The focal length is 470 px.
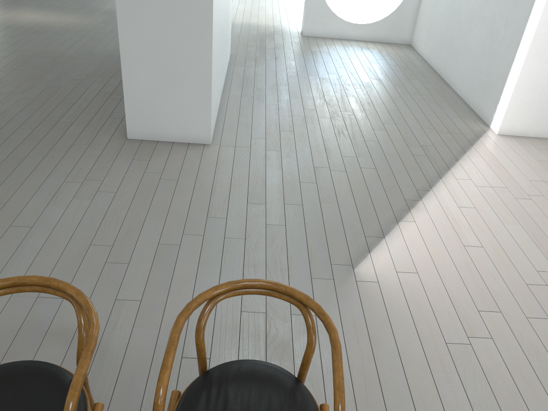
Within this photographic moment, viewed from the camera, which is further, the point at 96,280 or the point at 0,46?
the point at 0,46

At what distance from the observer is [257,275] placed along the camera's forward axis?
2715 millimetres

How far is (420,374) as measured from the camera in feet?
7.34

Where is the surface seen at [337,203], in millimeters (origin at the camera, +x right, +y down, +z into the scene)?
(459, 89, 3433)

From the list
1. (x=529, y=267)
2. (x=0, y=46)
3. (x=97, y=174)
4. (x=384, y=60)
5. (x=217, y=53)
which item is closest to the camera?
(x=529, y=267)

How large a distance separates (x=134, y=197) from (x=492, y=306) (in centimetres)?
235

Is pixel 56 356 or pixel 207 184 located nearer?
pixel 56 356

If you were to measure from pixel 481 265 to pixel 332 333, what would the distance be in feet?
6.09

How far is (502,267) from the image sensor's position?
2968mm

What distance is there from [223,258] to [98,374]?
957 mm

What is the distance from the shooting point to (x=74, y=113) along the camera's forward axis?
4.35 m

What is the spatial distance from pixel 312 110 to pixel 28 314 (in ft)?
11.0

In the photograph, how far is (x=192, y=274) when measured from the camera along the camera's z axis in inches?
105

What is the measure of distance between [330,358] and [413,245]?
113cm

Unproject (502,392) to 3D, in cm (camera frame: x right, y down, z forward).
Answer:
(106, 93, 219)

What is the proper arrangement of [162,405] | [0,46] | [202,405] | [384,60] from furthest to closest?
[384,60] > [0,46] > [202,405] > [162,405]

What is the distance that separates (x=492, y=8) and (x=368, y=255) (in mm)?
3580

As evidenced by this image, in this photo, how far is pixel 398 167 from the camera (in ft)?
13.1

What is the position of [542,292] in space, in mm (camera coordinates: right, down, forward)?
(1587, 600, 2799)

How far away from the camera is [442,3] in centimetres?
640

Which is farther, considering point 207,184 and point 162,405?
point 207,184

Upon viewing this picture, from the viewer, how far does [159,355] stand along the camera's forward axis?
86.6 inches

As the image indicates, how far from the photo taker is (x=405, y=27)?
24.5 ft
